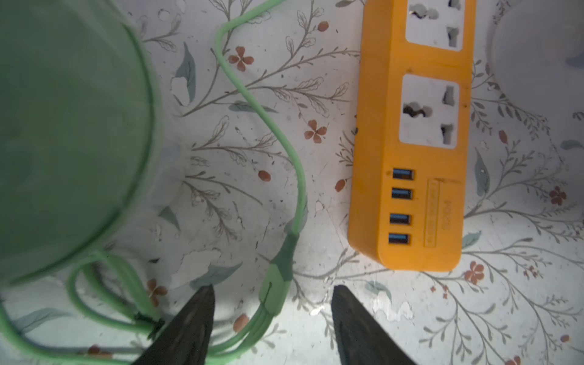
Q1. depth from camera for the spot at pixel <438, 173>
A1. 10.3 centimetres

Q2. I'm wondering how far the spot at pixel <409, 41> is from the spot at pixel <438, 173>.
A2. 6.5 centimetres

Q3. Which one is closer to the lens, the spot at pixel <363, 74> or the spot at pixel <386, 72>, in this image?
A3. the spot at pixel <386, 72>

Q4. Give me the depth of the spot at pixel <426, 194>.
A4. 10.2 centimetres

